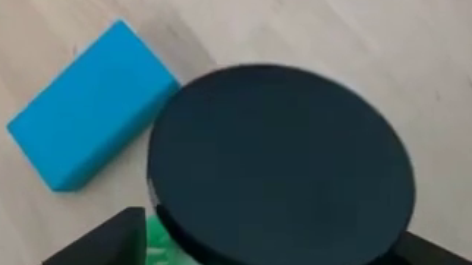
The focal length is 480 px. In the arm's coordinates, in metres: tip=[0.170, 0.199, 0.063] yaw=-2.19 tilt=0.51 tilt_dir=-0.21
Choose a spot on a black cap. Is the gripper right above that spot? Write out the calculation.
Black cap: pixel (282, 172)
Going straight down, the gripper lands at: (239, 224)
Gap right in the image ~ 0.011 m
Gap up in the image ~ 0.010 m
Image right, in the arm's axes = (cos(yaw), sin(yaw)) = (cos(-2.19), sin(-2.19)) = (-0.580, -0.814)
Image up, in the arm's axes = (-sin(yaw), cos(yaw)) = (0.814, -0.580)
Move = gap right * image right + gap up * image up = 0.011 * (-0.580, -0.814) + 0.010 * (0.814, -0.580) = (0.002, -0.015) m
Target = tip + move = (0.170, 0.199) + (0.002, -0.015) = (0.172, 0.184) m
Distance to move = sqrt(0.002**2 + (-0.015)**2) = 0.015 m
Lined up (within 0.02 m)? 0.015 < 0.02, so yes
